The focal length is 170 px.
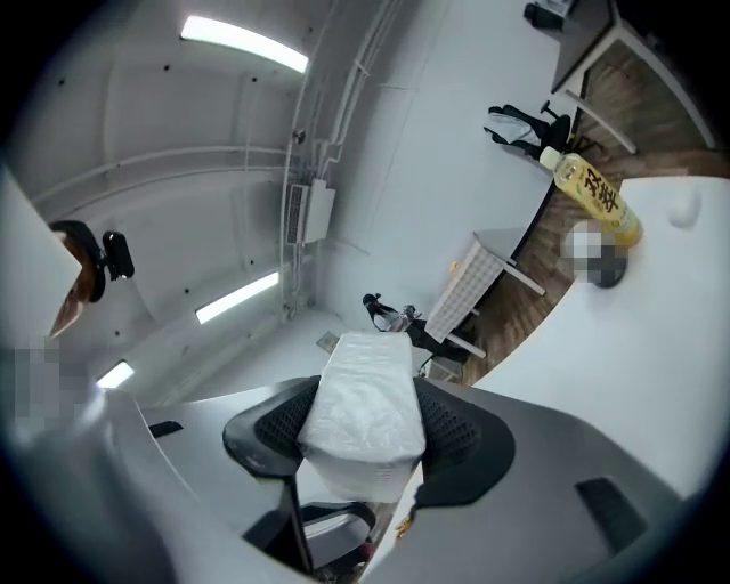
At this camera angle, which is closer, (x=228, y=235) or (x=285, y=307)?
(x=228, y=235)

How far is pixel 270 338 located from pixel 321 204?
258.6cm

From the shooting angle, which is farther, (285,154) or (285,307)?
(285,307)

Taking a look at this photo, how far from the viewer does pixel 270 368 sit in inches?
102.78

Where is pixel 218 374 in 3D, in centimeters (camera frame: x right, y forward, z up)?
(-244.7, 216.5, -132.8)

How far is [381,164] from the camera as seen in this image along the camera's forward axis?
2099 millimetres

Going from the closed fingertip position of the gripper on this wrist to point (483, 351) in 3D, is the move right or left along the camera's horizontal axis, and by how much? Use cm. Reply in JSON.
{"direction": "right", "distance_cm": 120.8}

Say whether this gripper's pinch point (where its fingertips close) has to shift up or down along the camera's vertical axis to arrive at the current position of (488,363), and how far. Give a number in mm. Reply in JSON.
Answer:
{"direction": "down", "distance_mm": 621}

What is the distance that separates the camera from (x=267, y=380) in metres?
2.45

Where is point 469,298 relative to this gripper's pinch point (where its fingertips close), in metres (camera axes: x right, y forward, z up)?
(0.902, 1.265, 0.019)

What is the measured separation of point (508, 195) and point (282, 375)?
4167 millimetres

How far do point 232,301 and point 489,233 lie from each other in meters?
3.29

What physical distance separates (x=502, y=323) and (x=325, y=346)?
9.713 feet

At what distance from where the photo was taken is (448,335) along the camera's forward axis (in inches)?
65.74

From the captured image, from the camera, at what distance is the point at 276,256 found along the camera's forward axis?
2806 millimetres

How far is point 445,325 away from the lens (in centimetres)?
159.7

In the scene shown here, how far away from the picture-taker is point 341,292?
3.54 meters

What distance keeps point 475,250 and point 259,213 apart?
2695 millimetres

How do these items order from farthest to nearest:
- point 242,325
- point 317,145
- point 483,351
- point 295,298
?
point 295,298 > point 242,325 > point 317,145 > point 483,351

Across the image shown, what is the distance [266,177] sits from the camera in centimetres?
187.1

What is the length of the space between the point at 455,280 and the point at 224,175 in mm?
2738

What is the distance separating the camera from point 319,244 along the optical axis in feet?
10.51

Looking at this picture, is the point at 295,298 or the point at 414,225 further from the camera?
the point at 295,298

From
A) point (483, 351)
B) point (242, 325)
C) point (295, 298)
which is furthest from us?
point (295, 298)

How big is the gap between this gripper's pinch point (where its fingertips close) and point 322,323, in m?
3.79

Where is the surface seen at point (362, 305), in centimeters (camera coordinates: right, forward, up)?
(-9.0, 342.2, -21.6)

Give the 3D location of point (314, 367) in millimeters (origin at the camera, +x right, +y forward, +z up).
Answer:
(-946, 2898, -1328)
